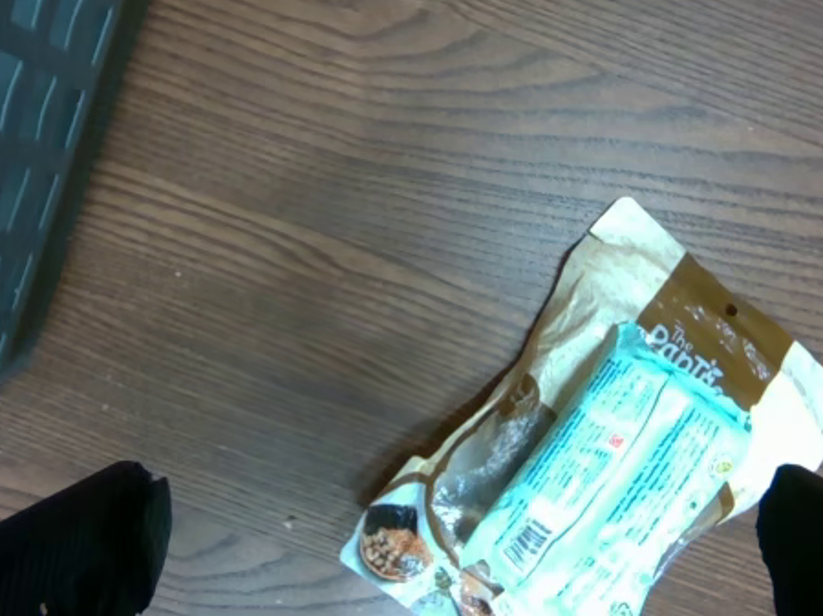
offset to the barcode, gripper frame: 3.7 cm right, 13.9 cm down and 11.0 cm forward
